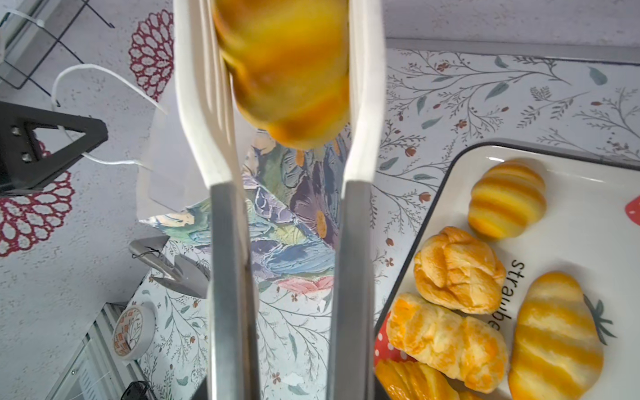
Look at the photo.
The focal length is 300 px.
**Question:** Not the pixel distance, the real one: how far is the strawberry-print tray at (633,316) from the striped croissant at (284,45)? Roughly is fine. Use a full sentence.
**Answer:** distance from the strawberry-print tray at (633,316) to the striped croissant at (284,45) is roughly 39 centimeters

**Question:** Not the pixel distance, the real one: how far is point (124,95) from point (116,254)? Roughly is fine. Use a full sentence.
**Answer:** distance from point (124,95) to point (116,254) is roughly 32 centimeters

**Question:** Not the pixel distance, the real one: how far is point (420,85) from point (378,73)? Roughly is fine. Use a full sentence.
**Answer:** distance from point (420,85) to point (378,73) is roughly 47 centimeters

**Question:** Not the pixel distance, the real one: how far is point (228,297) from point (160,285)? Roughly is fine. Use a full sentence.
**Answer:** distance from point (228,297) to point (160,285) is roughly 62 centimeters

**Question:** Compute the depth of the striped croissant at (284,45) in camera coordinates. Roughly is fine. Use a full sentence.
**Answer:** The estimated depth of the striped croissant at (284,45) from the camera is 10 centimeters.

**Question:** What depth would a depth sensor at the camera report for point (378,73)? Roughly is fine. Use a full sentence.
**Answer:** Point (378,73) sits 8 centimeters from the camera.

